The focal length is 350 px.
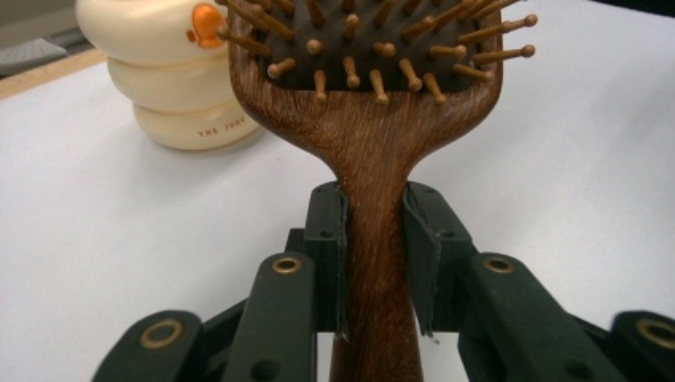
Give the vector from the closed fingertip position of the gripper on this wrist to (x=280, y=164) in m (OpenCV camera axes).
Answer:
(-0.048, -0.024, 0.118)

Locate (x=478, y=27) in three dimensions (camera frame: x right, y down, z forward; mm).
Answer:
(36, -41, 87)

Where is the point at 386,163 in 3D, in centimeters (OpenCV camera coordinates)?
(1.2, -0.6, 8.1)

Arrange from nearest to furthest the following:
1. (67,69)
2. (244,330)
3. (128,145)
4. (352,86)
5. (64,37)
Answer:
(244,330)
(352,86)
(128,145)
(67,69)
(64,37)

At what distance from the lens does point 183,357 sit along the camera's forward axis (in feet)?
0.171

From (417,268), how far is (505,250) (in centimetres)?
12.6

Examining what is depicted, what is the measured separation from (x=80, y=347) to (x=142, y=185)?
101 millimetres

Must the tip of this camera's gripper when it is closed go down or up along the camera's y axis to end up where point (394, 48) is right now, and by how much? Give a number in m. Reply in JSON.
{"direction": "up", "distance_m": 0.039}

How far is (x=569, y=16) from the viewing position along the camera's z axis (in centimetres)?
36.0

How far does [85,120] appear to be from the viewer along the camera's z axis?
27.6cm

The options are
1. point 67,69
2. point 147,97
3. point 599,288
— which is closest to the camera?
point 599,288

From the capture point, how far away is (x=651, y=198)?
19.8 centimetres

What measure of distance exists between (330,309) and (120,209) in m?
0.193

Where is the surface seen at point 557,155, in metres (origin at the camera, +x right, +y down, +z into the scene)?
(0.145, -0.023, 0.224)

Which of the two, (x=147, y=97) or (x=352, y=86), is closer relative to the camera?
(x=352, y=86)

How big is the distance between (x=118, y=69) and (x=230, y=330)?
200 millimetres

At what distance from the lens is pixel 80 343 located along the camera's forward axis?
0.520ft

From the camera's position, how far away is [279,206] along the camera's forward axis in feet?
0.679

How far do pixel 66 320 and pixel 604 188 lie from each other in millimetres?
301

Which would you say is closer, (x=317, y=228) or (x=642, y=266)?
(x=317, y=228)

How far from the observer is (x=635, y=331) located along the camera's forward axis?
5.5cm

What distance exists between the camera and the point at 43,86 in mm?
313

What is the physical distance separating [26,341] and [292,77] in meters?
0.184

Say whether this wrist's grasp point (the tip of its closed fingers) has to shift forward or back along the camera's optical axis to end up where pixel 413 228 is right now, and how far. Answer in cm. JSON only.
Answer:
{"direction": "back", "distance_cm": 3.4}

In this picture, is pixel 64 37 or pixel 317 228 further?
pixel 64 37

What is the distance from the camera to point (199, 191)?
0.714 feet

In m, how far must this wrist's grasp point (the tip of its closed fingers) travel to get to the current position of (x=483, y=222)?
0.108
